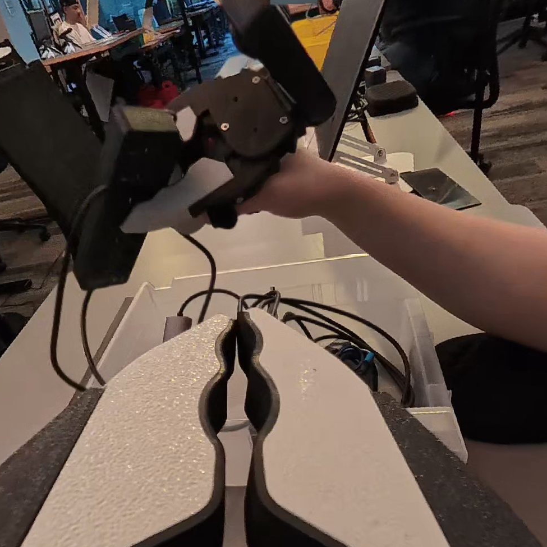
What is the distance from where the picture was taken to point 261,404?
0.100 meters

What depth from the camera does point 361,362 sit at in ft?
1.469

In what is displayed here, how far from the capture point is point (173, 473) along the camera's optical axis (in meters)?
0.071

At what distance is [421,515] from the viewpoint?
0.218 feet

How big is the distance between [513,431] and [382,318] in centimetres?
17.1

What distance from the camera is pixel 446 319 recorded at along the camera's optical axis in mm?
532

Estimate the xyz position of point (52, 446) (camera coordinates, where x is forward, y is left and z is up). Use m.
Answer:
(0.074, 0.040, -0.031)

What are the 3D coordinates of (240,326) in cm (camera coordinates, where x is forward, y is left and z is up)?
(12.3, 0.9, -1.5)

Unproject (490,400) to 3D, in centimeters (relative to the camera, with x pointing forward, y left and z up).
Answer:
(38.5, -18.4, -11.1)

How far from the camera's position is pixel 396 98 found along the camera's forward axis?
52.89 inches

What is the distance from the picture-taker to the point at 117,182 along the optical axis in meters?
0.318

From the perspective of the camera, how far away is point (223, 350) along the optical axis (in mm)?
107

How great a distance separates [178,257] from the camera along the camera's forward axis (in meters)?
0.784
